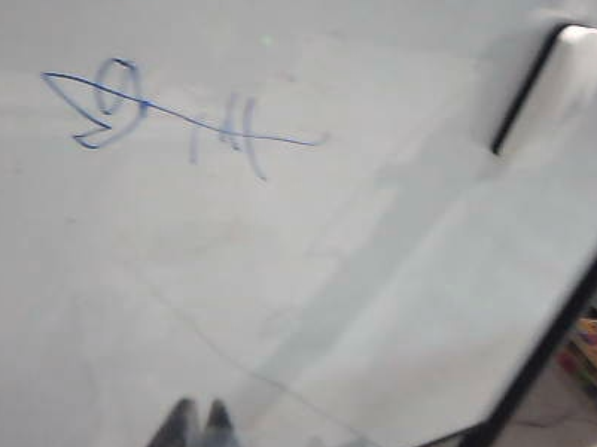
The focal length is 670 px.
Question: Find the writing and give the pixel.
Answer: [180, 116]

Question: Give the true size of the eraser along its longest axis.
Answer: 0.115 m

